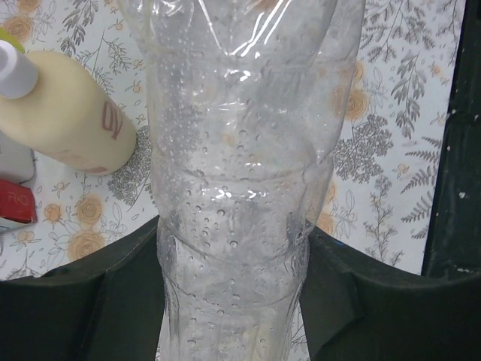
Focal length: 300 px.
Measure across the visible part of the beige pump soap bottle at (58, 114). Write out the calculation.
Real size ≈ 7.3 cm
Opposite edges: (41, 153), (80, 65)
Size in the image = √((80 − 41)² + (153 − 65)²) = 96 px
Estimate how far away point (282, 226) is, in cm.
8.3
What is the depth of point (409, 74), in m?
0.337
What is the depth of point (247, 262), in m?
0.085
